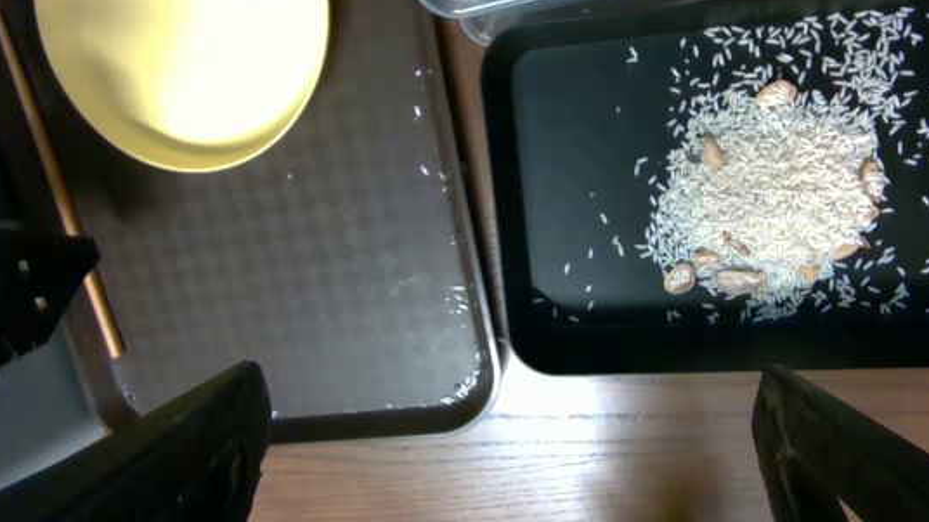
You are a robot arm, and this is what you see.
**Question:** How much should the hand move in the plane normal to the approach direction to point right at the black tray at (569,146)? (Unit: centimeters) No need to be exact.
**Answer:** 4 to the right, 3 down

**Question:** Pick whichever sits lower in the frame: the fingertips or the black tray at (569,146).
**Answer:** the fingertips

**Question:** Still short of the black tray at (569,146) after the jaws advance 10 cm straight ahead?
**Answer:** yes

